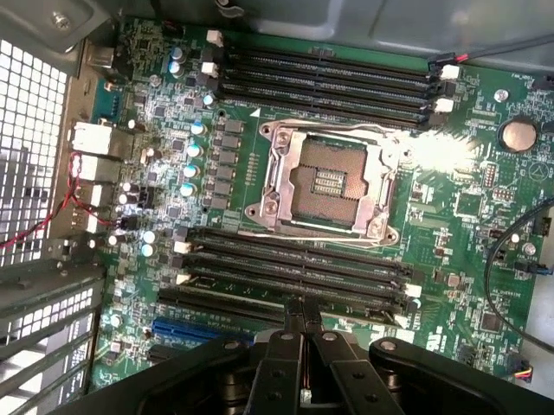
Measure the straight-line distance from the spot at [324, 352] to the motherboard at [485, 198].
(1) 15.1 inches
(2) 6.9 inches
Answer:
2
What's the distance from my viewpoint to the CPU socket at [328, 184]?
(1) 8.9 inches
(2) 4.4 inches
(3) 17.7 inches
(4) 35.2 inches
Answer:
1
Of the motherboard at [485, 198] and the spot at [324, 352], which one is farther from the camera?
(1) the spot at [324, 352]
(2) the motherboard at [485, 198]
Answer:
2
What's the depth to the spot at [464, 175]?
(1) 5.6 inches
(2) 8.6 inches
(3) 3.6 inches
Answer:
2
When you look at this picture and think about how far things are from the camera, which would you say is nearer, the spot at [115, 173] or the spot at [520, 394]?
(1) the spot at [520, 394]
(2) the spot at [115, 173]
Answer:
1
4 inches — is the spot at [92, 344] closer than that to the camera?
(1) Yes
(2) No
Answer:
2
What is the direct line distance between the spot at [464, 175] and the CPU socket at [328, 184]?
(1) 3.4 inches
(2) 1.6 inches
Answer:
1
